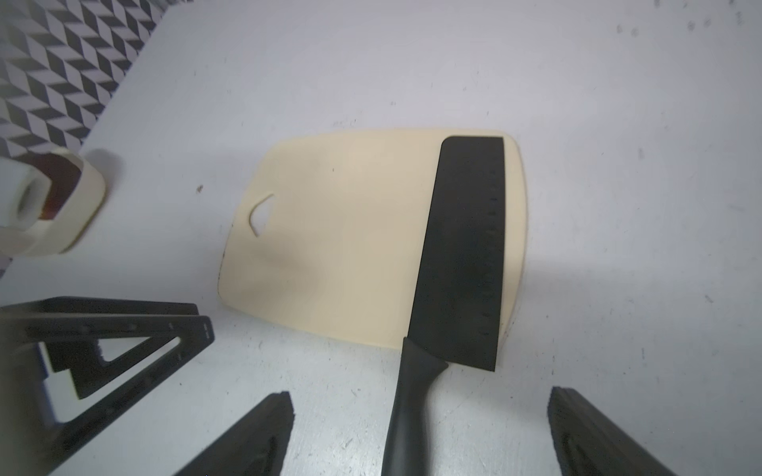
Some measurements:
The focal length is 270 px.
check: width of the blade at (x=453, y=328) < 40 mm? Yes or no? No.
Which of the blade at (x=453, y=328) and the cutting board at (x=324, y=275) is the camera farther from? The cutting board.
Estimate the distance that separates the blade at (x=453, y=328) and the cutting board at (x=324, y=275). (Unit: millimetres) 118 mm.
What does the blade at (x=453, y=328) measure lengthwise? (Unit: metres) 0.180 m.
